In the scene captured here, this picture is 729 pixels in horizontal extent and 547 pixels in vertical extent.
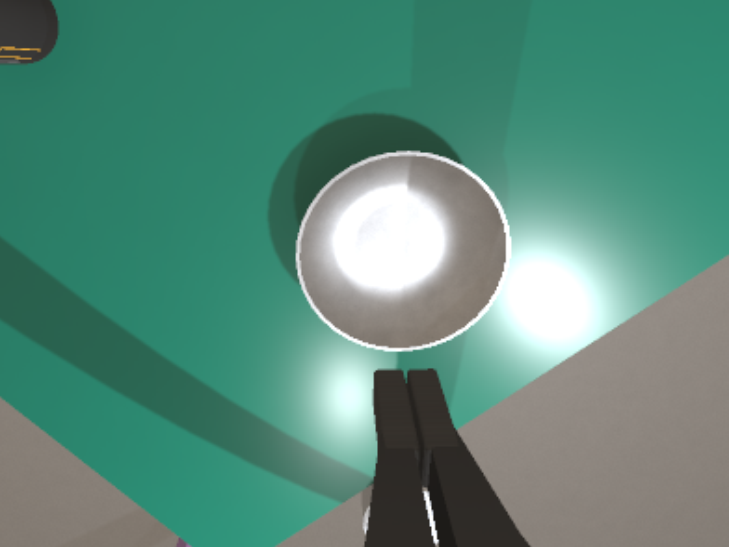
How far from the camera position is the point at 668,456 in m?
1.749

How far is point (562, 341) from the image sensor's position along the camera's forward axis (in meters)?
0.469

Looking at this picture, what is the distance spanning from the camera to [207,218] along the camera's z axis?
400 mm

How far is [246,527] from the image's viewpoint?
1.791 feet

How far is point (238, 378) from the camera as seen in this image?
18.40 inches

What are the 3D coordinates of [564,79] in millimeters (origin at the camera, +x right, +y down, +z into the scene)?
(155, -155, 370)

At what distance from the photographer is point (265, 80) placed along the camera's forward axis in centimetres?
35.7

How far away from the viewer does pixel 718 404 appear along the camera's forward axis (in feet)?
5.475

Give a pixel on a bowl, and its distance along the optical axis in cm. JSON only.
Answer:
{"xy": [402, 252], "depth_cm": 41.8}

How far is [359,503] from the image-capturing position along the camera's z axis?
1.770 m
